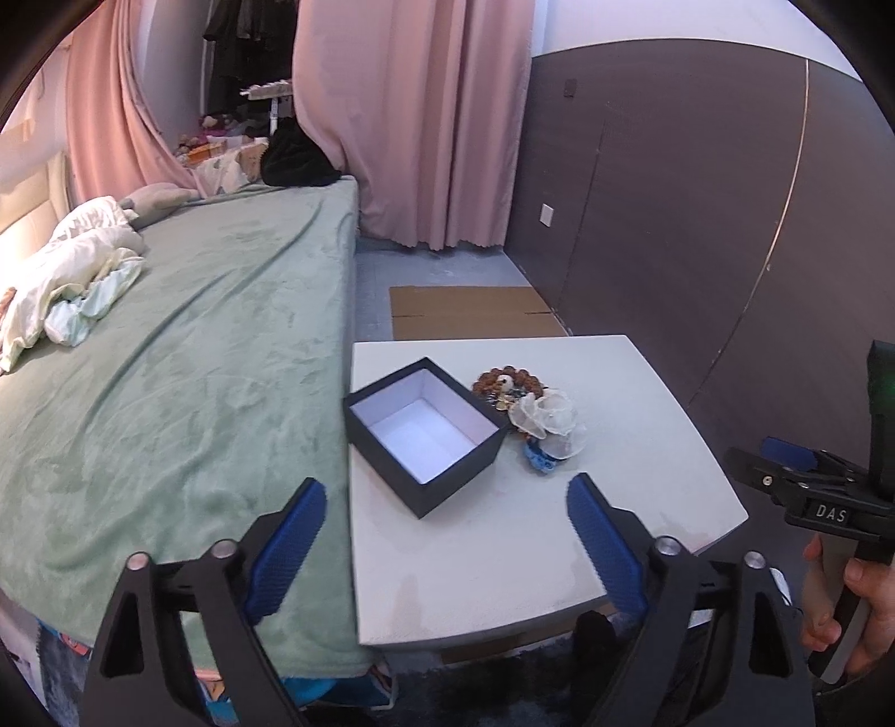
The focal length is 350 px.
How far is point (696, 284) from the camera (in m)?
0.687
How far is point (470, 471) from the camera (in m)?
0.308
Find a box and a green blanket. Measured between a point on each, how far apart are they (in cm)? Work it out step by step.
Box: at (418, 425), depth ≈ 37.0 cm
Green blanket: at (197, 405), depth ≈ 35.1 cm
Gap in the image plane ≈ 28.5 cm
Depth gap = 37.0 - 35.1 = 1.9 cm
Straight-line distance = √(gap in the image plane² + depth gap²) = √(28.5² + 1.9²) = 28.6 cm
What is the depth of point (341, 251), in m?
0.729
